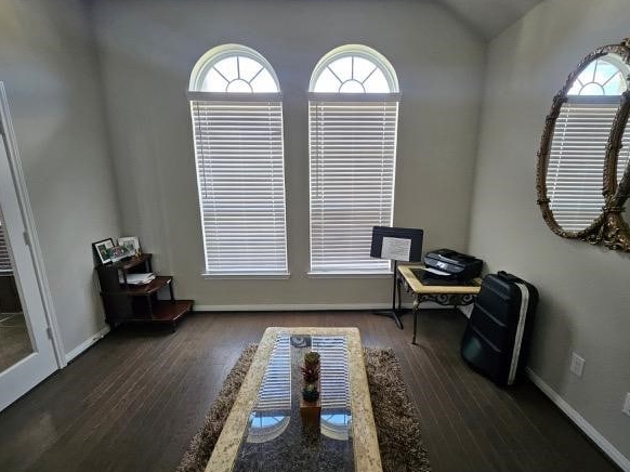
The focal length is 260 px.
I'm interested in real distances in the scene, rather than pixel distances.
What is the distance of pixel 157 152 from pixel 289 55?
5.19 ft

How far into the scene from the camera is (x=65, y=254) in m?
2.25

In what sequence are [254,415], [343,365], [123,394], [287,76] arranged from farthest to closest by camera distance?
[287,76] > [123,394] > [343,365] > [254,415]

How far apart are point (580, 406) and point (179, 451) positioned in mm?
2350

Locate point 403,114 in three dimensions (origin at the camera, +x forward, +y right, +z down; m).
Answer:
(2.48, 0.87, -1.19)

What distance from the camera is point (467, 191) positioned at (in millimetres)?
2622

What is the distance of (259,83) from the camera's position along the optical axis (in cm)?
258

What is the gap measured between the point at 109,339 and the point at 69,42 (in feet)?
8.55

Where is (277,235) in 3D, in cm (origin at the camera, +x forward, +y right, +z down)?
(282, -39, -2)

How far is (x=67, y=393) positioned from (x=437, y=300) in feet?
9.48

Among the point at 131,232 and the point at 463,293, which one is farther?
the point at 131,232

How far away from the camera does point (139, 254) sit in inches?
110

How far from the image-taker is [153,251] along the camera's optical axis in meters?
2.88

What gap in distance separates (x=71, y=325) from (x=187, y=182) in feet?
5.03

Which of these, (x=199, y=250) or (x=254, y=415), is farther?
(x=199, y=250)

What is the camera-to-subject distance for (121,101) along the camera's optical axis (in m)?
2.54

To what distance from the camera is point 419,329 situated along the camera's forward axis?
102 inches

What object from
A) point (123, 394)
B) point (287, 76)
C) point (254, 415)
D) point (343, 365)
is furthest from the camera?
point (287, 76)

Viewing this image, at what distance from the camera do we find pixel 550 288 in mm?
1719

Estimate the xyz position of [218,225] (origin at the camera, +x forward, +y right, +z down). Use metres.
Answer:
(2.83, -1.01, -0.12)

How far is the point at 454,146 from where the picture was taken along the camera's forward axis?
2.53 m

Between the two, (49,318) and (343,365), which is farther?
(49,318)

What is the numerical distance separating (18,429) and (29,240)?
1.20m
